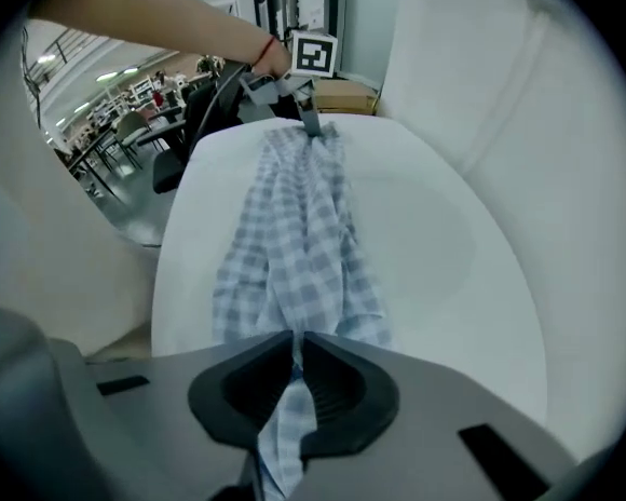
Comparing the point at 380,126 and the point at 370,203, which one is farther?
the point at 380,126

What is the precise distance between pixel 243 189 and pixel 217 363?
0.235 metres

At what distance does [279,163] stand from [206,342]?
27.1cm

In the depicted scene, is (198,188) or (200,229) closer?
(200,229)

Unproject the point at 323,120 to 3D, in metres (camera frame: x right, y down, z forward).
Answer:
(0.033, -0.350, 0.375)

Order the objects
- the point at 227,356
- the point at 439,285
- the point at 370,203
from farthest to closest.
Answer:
1. the point at 370,203
2. the point at 439,285
3. the point at 227,356

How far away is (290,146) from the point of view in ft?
0.922

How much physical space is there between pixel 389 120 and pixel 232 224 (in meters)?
0.567

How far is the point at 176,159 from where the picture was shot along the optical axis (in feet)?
2.319

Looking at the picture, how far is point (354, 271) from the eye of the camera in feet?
0.558

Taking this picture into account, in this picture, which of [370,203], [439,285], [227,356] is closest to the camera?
[227,356]

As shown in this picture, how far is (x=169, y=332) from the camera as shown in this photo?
0.128m

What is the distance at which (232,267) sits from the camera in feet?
0.541

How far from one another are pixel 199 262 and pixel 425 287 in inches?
10.67

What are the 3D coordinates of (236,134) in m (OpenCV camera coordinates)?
(-0.182, -0.289, 0.329)

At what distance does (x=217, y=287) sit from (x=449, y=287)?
275mm

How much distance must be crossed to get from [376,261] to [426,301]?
7.6 centimetres

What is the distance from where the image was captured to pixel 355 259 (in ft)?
0.575

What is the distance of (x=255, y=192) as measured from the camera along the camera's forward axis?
0.718ft

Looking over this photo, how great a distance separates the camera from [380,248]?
192 mm

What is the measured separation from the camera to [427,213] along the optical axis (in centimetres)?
23.0

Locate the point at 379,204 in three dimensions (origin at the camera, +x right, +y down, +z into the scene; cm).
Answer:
(9.7, -6.7, 22.8)

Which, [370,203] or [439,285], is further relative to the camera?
[370,203]
